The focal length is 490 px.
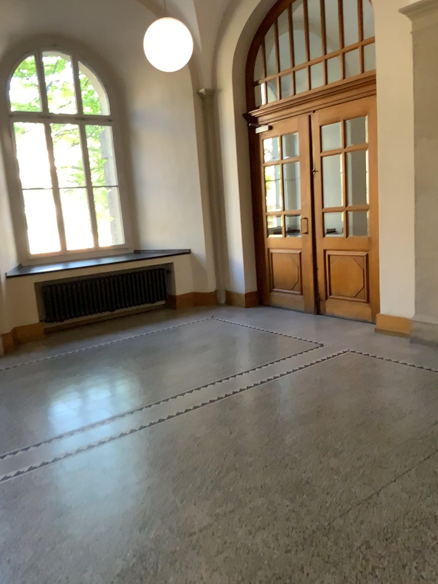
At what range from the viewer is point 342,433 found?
3248mm

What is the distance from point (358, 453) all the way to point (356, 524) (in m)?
0.67

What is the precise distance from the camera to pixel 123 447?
3.29m

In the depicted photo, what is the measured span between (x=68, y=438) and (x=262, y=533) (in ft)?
5.64

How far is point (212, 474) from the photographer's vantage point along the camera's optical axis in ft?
9.45

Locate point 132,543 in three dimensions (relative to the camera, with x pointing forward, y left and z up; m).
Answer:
(2.34, 0.41, -1.24)

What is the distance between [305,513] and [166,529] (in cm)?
70

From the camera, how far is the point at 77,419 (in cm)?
377

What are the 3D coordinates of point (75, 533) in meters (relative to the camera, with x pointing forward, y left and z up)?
(2.43, 0.71, -1.24)

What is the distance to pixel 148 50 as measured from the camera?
4746 millimetres

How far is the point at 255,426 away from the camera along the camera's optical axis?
3.46 meters

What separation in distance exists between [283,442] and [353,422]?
569 millimetres

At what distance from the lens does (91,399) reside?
4.16 m

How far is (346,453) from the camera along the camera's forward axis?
298 centimetres

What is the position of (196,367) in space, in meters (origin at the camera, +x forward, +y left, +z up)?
(4.82, 0.22, -0.81)

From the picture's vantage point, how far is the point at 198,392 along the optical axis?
4188 mm
